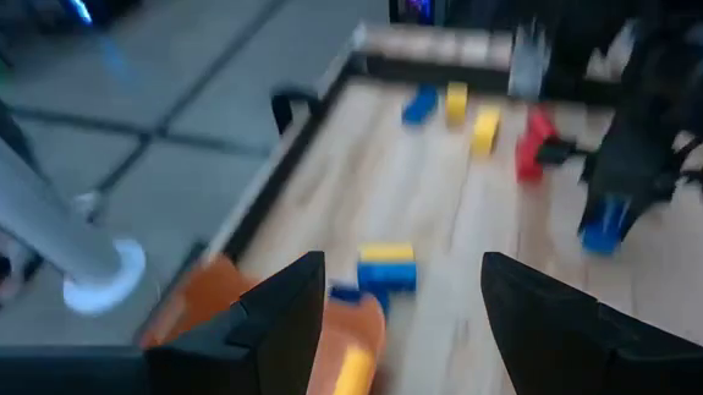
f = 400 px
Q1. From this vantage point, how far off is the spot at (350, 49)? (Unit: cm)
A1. About 77.0 cm.

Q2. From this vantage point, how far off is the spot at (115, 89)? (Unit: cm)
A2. About 244.6 cm.

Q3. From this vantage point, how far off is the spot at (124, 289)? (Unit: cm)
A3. About 148.2 cm.

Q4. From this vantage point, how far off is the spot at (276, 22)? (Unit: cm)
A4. About 278.0 cm.

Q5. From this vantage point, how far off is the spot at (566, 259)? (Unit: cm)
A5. About 44.4 cm.

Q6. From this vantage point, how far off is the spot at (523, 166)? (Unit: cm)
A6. About 51.3 cm.

